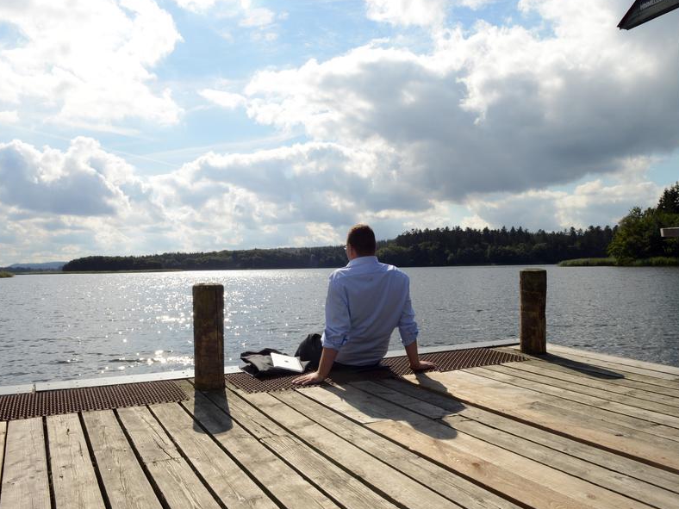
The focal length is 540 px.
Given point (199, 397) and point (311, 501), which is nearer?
point (311, 501)

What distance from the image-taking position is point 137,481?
2.98m

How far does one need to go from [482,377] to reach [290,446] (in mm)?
2689

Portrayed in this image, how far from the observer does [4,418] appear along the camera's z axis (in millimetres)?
4127

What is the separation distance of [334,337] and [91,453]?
244 centimetres

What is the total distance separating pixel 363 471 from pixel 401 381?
7.54 ft

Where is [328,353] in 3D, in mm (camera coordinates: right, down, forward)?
(-110, 951, 5236)

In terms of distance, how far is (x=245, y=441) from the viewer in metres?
3.64

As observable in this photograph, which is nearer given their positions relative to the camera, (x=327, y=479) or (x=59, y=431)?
(x=327, y=479)

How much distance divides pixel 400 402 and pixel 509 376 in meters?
1.59

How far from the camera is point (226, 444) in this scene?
357cm

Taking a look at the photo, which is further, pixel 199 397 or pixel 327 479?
pixel 199 397

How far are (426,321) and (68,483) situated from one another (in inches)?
1043

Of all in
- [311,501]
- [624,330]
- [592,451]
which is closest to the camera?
[311,501]

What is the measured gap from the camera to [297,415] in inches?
166

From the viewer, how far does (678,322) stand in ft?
83.1

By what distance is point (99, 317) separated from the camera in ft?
121

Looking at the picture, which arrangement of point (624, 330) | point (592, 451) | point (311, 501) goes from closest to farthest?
point (311, 501), point (592, 451), point (624, 330)

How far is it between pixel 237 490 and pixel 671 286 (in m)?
54.7

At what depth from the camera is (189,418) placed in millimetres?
4174

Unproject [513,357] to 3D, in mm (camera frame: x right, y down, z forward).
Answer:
(2080, 1239, 6697)

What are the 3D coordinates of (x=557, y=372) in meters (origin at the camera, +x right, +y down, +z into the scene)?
(2.28, 1.24, 5.88)

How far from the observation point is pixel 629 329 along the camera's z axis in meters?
23.3
